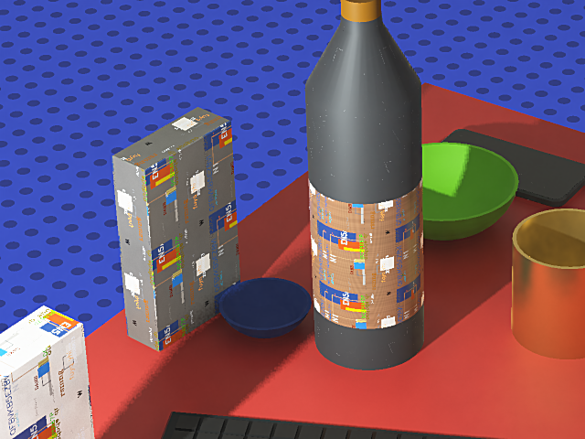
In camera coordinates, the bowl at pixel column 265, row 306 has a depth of 2.07 metres.
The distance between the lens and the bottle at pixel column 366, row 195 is 1.91 metres.
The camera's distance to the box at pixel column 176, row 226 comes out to 1.99 metres.
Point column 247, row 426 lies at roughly 1.91 metres from the camera.
